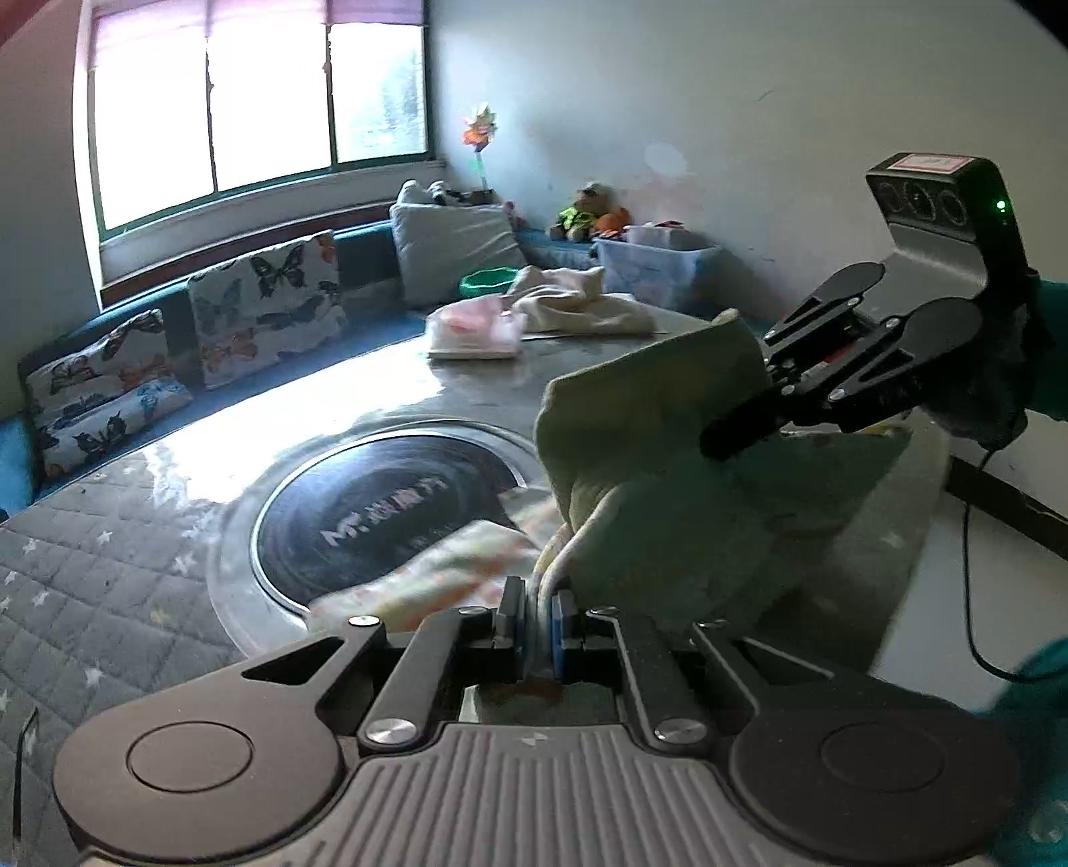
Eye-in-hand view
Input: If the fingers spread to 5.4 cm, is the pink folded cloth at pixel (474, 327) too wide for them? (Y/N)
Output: Y
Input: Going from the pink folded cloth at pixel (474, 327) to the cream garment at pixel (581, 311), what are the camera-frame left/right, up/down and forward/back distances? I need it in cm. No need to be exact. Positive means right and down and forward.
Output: +15, -6, +12
